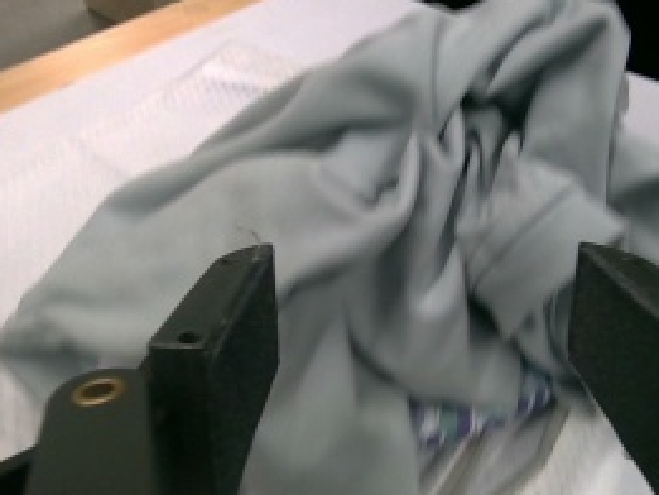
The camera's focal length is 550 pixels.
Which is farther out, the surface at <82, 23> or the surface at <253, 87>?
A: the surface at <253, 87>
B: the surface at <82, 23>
B
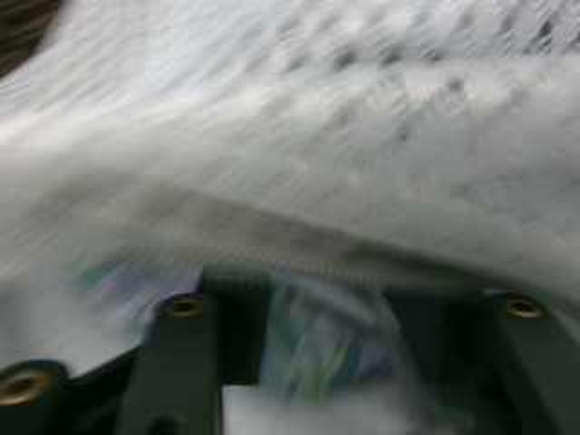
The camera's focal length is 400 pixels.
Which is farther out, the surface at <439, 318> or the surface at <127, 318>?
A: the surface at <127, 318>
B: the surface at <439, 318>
A
